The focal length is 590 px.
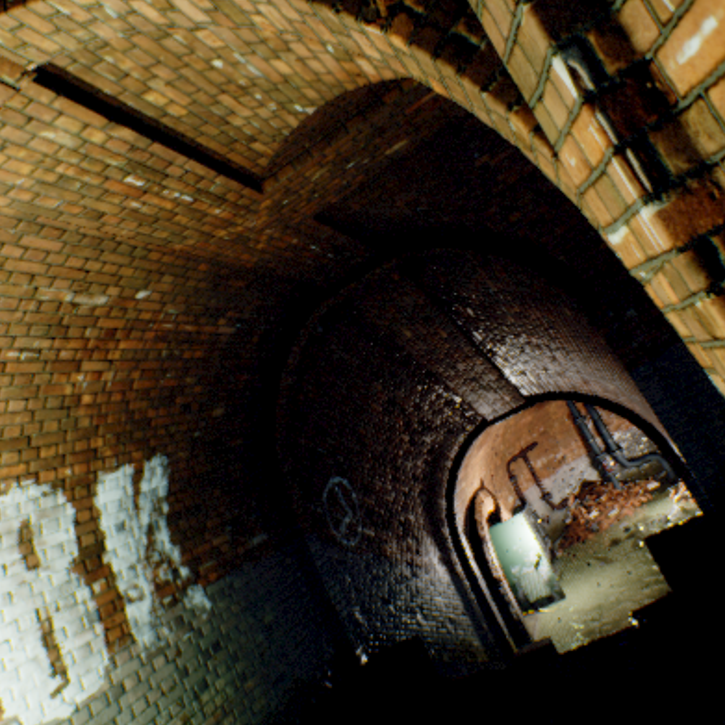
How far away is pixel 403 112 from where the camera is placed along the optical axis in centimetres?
415

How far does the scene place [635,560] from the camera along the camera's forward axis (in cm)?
1441

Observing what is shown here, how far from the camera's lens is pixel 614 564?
47.4 feet

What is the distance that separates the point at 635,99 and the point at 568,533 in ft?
62.6

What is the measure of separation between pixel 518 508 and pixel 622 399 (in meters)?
7.47

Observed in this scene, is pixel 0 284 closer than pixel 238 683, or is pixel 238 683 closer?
pixel 0 284

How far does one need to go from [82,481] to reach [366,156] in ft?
11.2

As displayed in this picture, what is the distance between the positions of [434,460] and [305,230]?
6.84 meters

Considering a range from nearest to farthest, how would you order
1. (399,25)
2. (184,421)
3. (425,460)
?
(399,25)
(184,421)
(425,460)

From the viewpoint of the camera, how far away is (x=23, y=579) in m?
4.32

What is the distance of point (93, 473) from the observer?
16.5 ft

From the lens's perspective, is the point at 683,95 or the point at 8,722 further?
the point at 8,722

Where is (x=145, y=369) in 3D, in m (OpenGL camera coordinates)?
(-1.92, -0.05, -5.38)

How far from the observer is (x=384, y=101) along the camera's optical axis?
401 centimetres

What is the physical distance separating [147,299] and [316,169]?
179cm

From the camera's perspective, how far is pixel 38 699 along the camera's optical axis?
13.5 ft

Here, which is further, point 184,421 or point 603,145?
point 184,421

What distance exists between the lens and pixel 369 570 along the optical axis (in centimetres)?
862

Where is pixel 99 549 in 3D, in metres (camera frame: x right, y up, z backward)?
(-2.09, -1.48, -4.94)

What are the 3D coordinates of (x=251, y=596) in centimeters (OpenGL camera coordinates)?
(-112, -237, -630)

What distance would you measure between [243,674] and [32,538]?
7.93 feet

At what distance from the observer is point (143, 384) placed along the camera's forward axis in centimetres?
542

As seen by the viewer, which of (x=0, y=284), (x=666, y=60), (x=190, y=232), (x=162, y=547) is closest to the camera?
(x=666, y=60)
